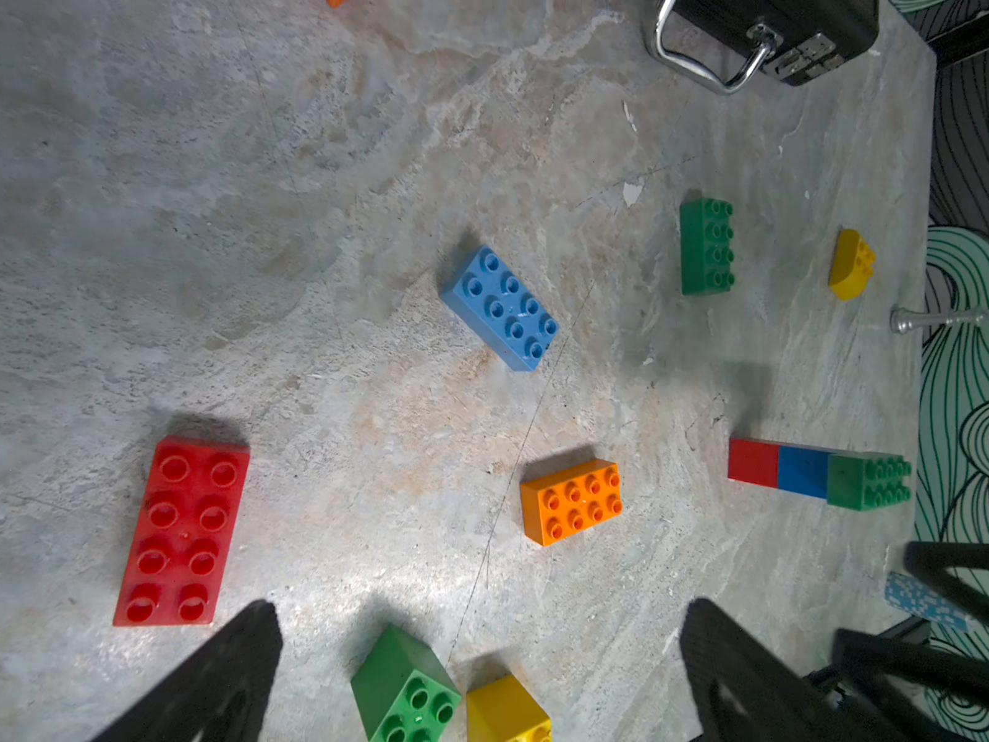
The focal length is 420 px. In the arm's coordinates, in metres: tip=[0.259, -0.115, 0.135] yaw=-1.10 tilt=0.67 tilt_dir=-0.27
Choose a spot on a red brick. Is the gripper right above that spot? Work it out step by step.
Red brick: at (180, 531)
Where the gripper would land: (360, 488)
Error right in the image ≈ -0.071 m
Error up in the image ≈ -0.003 m
Image right, in the arm's axes = (cos(yaw), sin(yaw)) = (cos(-1.10), sin(-1.10)) = (0.454, -0.891)
Image up, in the arm's axes = (-sin(yaw), cos(yaw)) = (0.891, 0.454)
Move = error right * image right + error up * image up = -0.071 * (0.454, -0.891) + (-0.003) * (0.891, 0.454) = (-0.035, 0.062) m
Target = tip + move = (0.259, -0.115) + (-0.035, 0.062) = (0.224, -0.053) m
Distance to move = sqrt((-0.035)^2 + 0.062^2) = 0.071 m
Lined up (within 0.02 m)? 0.071 >= 0.02, so no
